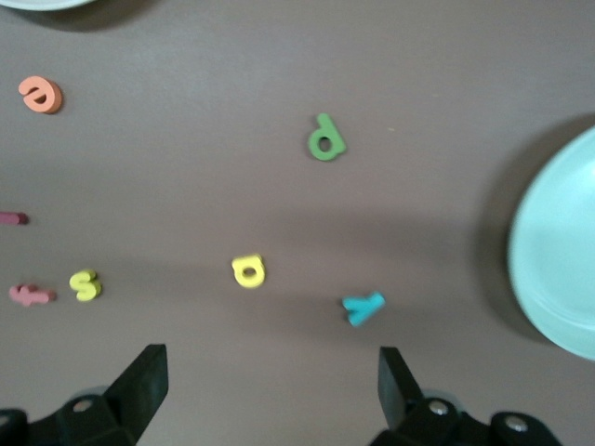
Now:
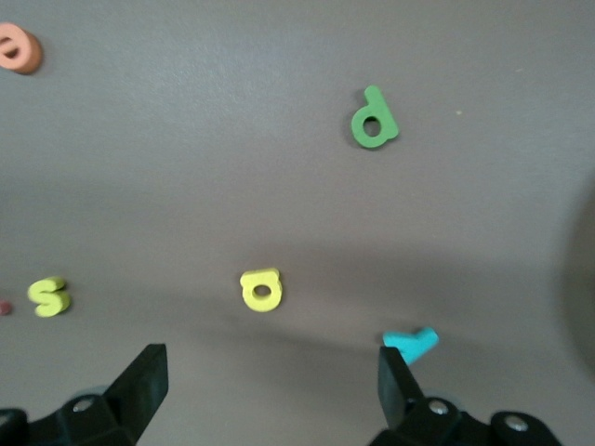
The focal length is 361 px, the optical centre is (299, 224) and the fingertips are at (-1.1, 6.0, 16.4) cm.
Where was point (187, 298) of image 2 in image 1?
[192, 281]
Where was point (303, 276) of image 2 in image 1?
[280, 258]
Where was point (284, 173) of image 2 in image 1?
[259, 181]
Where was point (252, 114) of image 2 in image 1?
[232, 137]
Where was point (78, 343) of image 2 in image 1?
[111, 319]
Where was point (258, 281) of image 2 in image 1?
[246, 265]
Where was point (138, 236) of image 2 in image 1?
[150, 234]
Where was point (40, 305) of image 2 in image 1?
[79, 292]
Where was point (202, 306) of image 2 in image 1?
[204, 286]
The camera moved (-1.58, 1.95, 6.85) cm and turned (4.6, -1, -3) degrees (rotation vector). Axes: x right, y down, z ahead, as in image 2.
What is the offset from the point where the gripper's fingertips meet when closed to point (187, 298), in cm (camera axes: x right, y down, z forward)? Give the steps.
In image 1: (192, 281)
Lens distortion: small
Corrected for the turn = (192, 281) rotated by (-4.6, 1, 3) degrees = (194, 305)
Shift in x = 194 - 187 = 7 px, too small to triangulate
Depth ≈ 23.5 cm
Right of the camera = (x - centre x) * depth / focal length = (187 - 299) * 23.5 / 361 = -7.3 cm
Down from the camera = (y - centre y) * depth / focal length = (298 - 224) * 23.5 / 361 = 4.8 cm
Offset = (right, down, depth) - fingertips = (-7.3, 4.8, 23.5) - (-1.1, 6.0, 16.4) = (-6.2, -1.2, 7.1) cm
Would the fingertips close on that exact spot? no
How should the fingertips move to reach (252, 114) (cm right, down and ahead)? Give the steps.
In image 1: (232, 137)
Lens distortion: small
Corrected for the turn = (232, 137) rotated by (-4.6, 1, 3) degrees = (243, 164)
Shift in y = 164 - 114 = 50 px
Pixels from centre = 164 - 224 = -60 px
Depth = (focal length * move down - pixels from centre * move ahead) / shift = (361 * 1.95 - (-60) * 6.85) / 50 = (703.95 - (-411)) / 50 = 1114.95 / 50 = 22.3 cm
Right of the camera = (x - centre x) * depth / focal length = (252 - 299) * 22.3 / 361 = -2.9 cm
Down from the camera = (y - centre y) * depth / focal length = (114 - 224) * 22.3 / 361 = -6.8 cm
Offset = (right, down, depth) - fingertips = (-2.9, -6.8, 22.3) - (-1.1, 6.0, 16.4) = (-1.8, -12.8, 5.9) cm
Would the fingertips close on that exact spot? no
